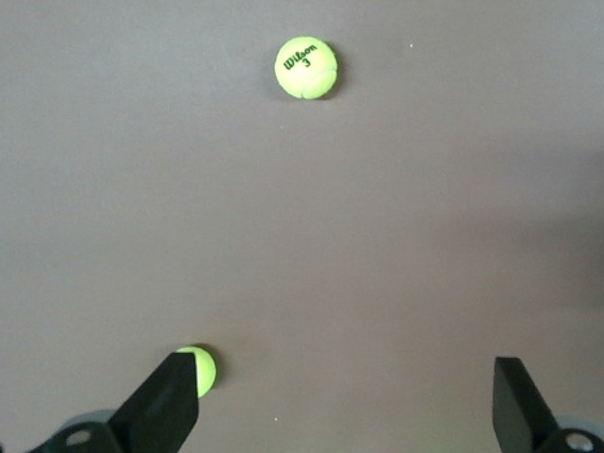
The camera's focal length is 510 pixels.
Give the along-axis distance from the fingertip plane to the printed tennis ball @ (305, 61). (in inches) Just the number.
15.7

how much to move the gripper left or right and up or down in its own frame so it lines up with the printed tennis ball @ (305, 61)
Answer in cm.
left: 6.9, up: 17.2

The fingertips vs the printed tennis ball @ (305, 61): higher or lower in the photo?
lower

